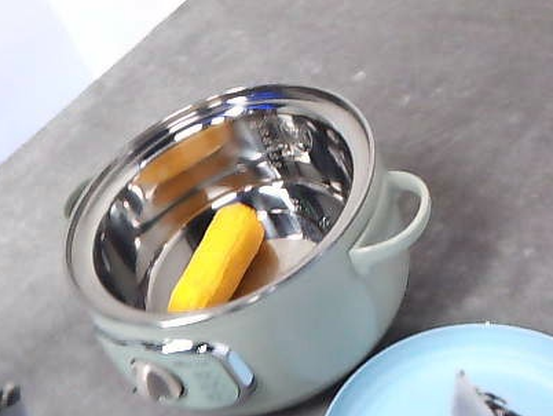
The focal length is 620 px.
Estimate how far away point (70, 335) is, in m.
0.61
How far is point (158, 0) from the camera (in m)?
1.20
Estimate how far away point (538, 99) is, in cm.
57.7
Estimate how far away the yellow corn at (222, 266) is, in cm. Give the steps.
Real size ≈ 4.1 cm
Edges: (196, 251), (241, 277)
Size in the image = √((241 − 196)² + (277 − 251)²) = 52 px
Distance = focal length × real size / size in the image = 620 × 4.1 / 52 = 48.9 cm
